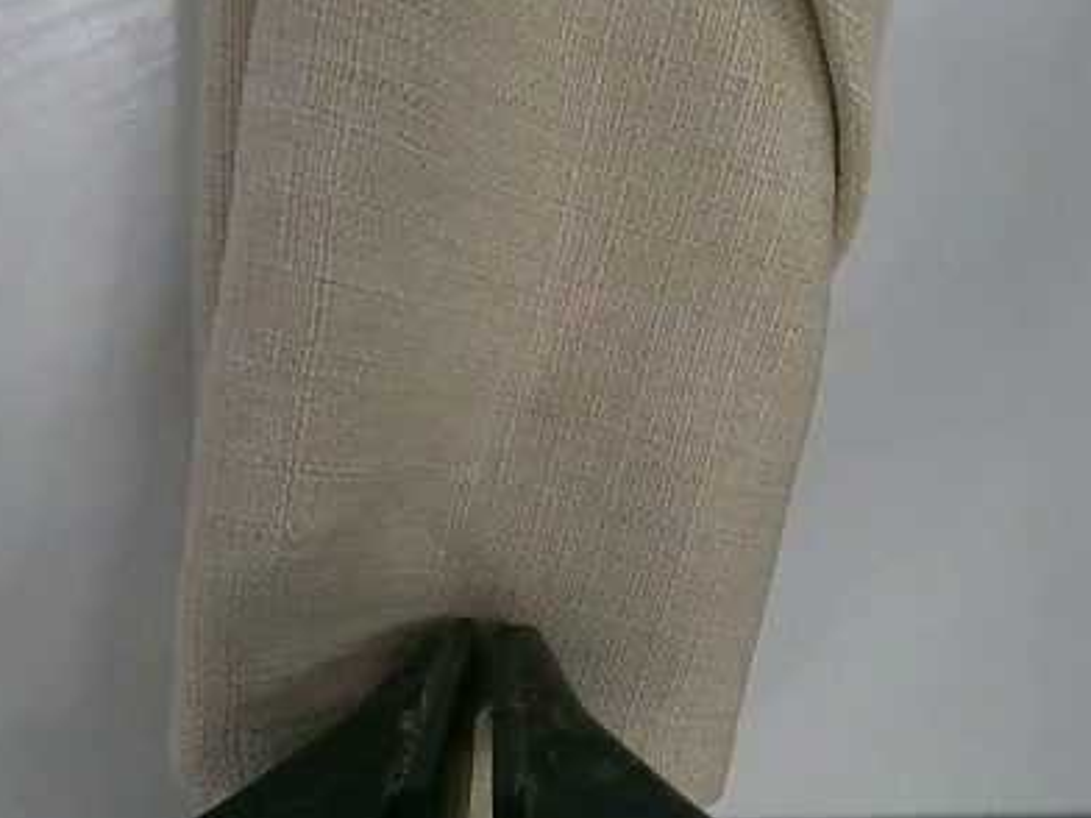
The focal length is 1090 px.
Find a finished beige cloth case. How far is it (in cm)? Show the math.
Position in the image: (535, 104)
Opposite edges: (196, 300), (821, 329)
Size in pixels = sqrt((821 - 196)^2 + (329 - 300)^2) = 626 px
Actual size: about 7.8 cm
Distance = focal length * actual size / size in pixels = 1090 * 7.8 / 626 = 13.6 cm
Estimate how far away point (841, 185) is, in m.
0.14
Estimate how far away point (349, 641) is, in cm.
13.3
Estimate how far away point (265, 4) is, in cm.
11.0
